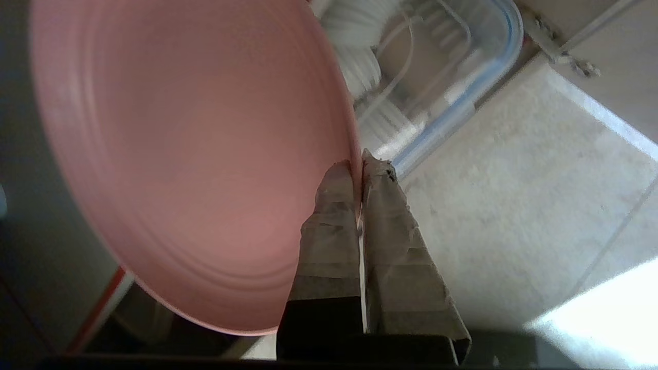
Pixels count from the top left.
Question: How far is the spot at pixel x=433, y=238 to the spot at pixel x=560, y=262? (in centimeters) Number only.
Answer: 22.5

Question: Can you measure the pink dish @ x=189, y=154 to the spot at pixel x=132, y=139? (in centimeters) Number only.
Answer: 3.4

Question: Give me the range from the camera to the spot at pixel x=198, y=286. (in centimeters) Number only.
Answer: 19.4

